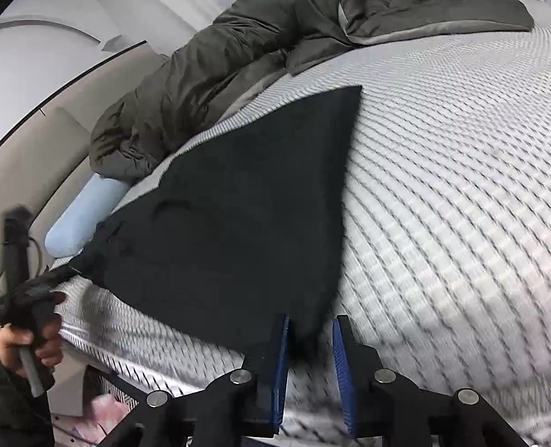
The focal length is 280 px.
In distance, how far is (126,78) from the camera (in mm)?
1499

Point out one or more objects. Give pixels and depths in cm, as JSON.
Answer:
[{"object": "pale blue pillow", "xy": [83, 213], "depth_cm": 80.1}, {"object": "bunched olive duvet", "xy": [253, 52], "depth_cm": 73.6}, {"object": "bed", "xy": [499, 200], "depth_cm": 10.8}]

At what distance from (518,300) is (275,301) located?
118 mm

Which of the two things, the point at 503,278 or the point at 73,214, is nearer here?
the point at 503,278

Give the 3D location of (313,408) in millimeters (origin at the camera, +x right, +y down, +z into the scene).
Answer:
(15, 81, 99)

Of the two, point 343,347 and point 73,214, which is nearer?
point 343,347

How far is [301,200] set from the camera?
0.588 feet

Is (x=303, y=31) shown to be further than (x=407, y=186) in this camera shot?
Yes

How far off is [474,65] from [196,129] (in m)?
0.761

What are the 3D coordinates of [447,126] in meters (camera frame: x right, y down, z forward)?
(0.129, -0.080, 0.172)

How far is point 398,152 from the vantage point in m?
0.183

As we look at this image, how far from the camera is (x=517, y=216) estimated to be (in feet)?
0.313

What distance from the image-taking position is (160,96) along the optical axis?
75.1cm

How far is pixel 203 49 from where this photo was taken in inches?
28.48

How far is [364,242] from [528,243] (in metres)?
0.089

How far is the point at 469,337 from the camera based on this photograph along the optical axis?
8.1 cm

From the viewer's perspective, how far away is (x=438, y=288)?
103 mm

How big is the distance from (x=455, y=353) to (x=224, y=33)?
3.149ft
